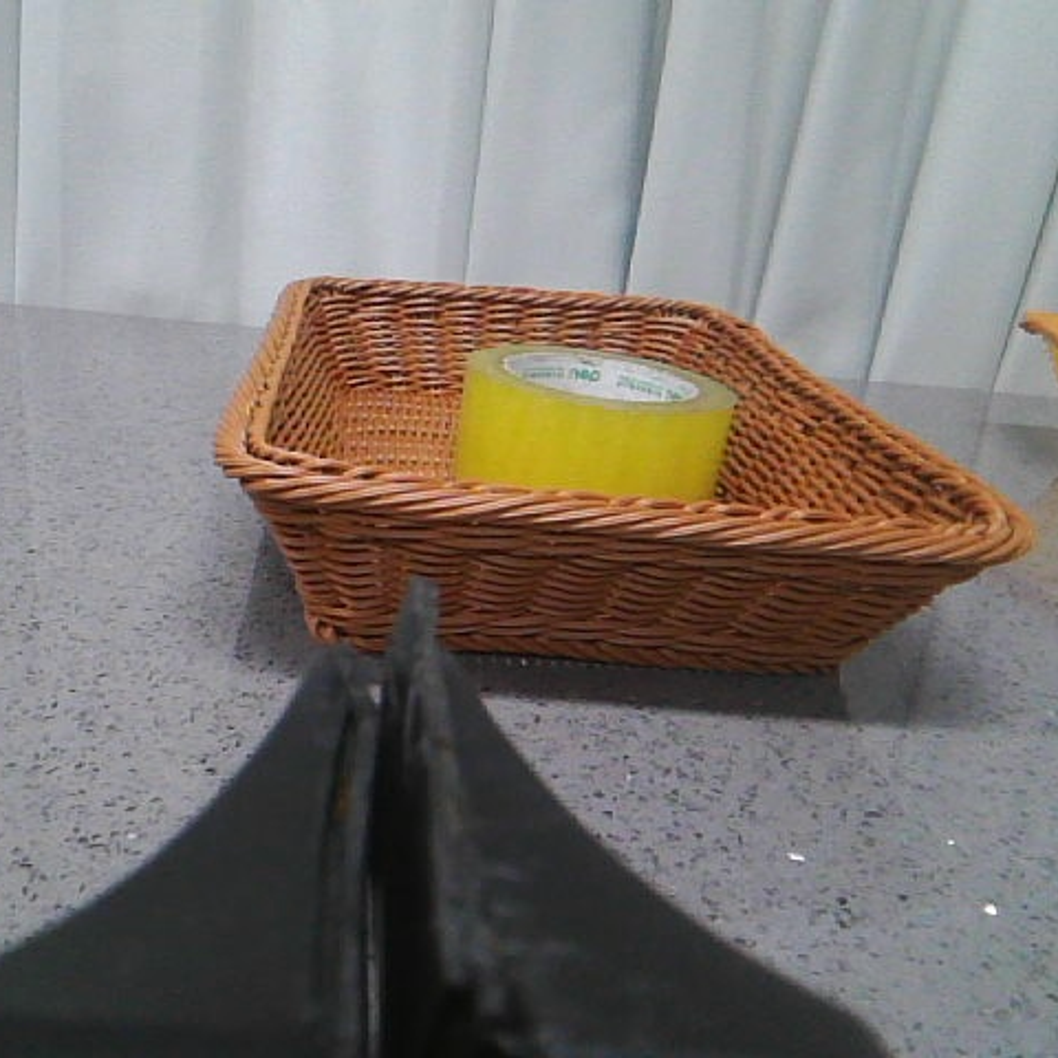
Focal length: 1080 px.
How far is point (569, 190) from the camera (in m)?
0.75
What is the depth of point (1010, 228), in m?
0.76
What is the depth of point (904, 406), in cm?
73.4
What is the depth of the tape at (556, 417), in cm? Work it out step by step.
Physical size: about 10.4 cm
Edge pixels: (461, 407), (726, 437)
Size in pixels = sqrt((726 - 461)^2 + (437 - 407)^2) = 267 px
Distance = focal length * physical size / size in pixels = 1080 * 10.4 / 267 = 42.1 cm
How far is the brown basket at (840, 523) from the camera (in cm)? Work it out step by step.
Physical size: about 23.7 cm
Edge pixels: (218, 455), (1005, 501)
Size in pixels = sqrt((1005 - 218)^2 + (501 - 455)^2) = 788 px
Distance = focal length * physical size / size in pixels = 1080 * 23.7 / 788 = 32.5 cm
